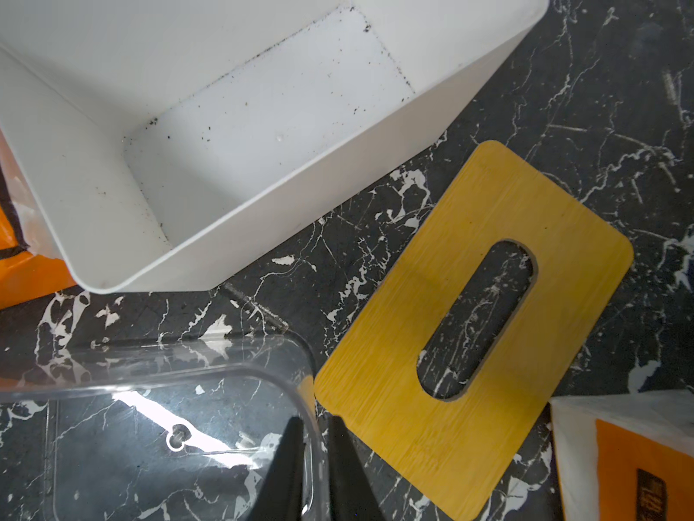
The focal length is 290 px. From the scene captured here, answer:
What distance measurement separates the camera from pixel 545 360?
0.684ft

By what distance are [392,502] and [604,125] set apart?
0.29m

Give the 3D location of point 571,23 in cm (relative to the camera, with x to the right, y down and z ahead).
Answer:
(17.2, -17.1, 24.7)

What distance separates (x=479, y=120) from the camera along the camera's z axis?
0.23 metres

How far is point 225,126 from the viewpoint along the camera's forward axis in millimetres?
204

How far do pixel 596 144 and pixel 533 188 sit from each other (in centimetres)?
6.1

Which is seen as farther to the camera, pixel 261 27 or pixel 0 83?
pixel 261 27

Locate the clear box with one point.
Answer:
(116,383)

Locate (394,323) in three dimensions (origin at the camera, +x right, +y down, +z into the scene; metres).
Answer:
(0.030, 0.039, 0.199)

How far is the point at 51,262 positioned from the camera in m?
0.14

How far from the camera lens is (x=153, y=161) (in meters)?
0.19

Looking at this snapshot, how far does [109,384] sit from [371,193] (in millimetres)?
208

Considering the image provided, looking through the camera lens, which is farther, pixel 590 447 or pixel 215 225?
pixel 590 447

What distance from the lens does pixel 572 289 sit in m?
0.22

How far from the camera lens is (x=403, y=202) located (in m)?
0.21

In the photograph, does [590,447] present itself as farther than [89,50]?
Yes

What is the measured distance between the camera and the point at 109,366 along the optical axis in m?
0.17

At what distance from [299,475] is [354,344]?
0.428 feet
